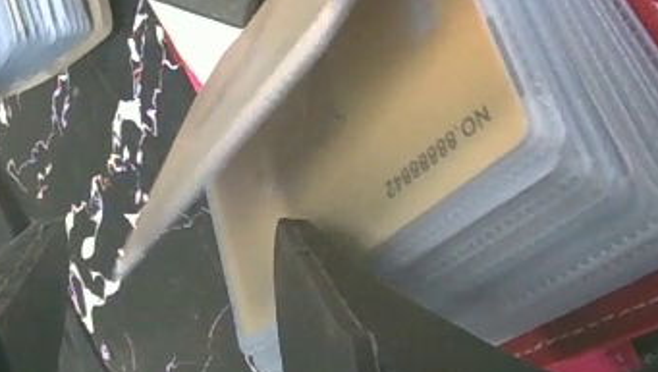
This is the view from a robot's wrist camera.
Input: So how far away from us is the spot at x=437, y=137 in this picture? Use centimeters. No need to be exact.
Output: Maybe 12 centimeters.
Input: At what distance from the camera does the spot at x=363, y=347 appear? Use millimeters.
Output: It's 91 millimeters away.
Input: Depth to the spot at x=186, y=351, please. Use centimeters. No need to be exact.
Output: Roughly 27 centimeters from the viewpoint.
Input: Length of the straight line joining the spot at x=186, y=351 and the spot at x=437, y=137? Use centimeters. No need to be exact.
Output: About 17 centimeters, straight-line.
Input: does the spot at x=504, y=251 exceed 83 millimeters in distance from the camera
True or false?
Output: true
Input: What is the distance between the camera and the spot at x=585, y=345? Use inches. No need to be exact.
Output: Close to 6 inches.
